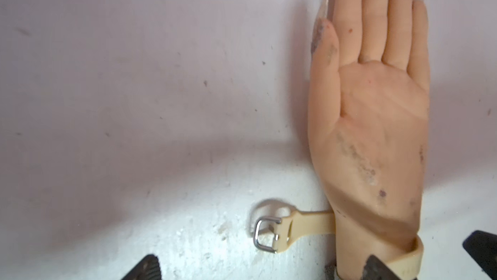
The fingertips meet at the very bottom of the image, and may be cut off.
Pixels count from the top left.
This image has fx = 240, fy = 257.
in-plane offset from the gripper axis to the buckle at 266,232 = 6 mm to the right, then 30 mm down.
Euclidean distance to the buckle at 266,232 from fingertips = 53 mm.
